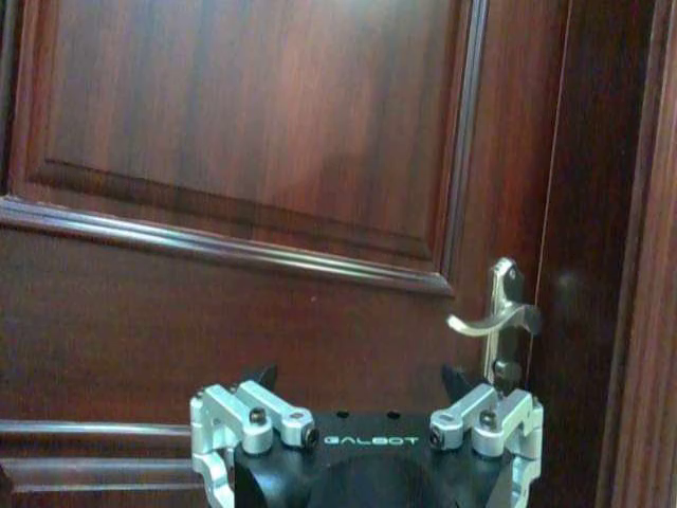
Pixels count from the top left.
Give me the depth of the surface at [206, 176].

0.318m.

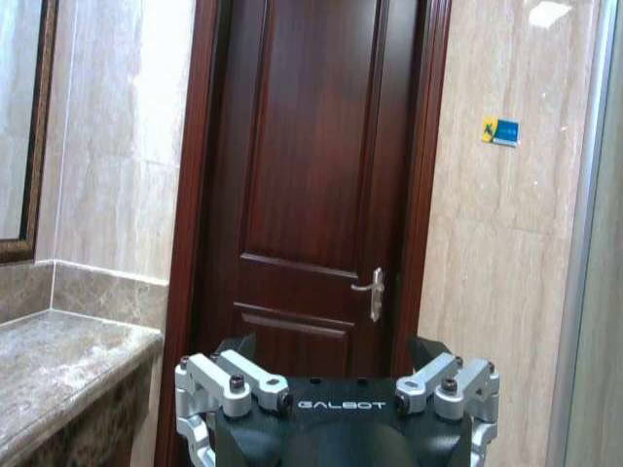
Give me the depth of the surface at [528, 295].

1.060m.

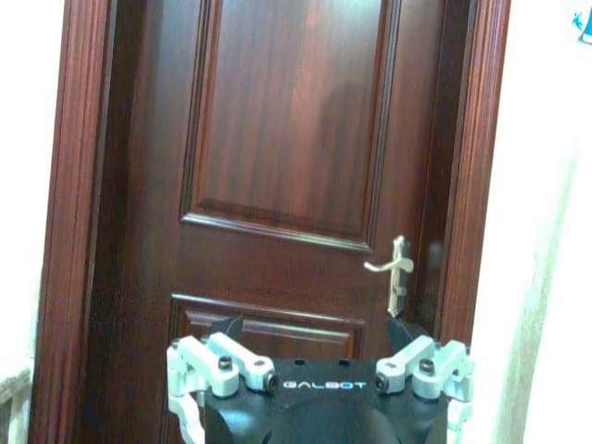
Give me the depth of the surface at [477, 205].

0.610m.

